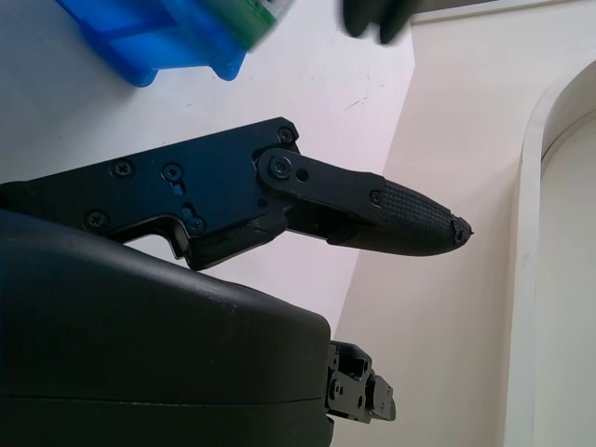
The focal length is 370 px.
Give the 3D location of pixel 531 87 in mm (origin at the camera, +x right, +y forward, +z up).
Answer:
(459, 737, 280)

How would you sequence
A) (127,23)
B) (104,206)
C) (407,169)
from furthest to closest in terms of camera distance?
1. (407,169)
2. (127,23)
3. (104,206)

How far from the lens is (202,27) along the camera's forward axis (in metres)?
0.167

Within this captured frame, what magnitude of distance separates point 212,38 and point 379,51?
43.8 cm

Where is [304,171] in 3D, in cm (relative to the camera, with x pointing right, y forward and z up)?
(0.0, 9.0, 1.3)

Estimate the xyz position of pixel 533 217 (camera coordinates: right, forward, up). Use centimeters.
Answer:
(33.6, 53.6, 1.0)

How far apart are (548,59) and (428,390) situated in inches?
27.75

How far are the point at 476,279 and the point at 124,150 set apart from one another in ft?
1.892

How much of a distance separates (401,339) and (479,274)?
0.171 m

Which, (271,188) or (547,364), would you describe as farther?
(547,364)

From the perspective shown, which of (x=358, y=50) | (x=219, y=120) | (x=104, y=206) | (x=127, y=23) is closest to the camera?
(x=104, y=206)

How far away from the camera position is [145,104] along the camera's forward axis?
0.227 m

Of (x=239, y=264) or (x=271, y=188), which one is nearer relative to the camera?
(x=271, y=188)

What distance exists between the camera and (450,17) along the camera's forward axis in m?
0.878

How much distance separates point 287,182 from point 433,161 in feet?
2.296

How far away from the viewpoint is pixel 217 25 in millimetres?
171

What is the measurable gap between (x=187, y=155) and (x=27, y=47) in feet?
0.507

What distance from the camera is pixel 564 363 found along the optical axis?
55.4 centimetres

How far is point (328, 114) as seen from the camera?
43.1 centimetres

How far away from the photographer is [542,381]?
55.6 cm

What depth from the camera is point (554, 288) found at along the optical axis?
0.601 m

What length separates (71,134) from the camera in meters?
0.192

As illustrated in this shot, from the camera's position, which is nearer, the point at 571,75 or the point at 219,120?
the point at 219,120
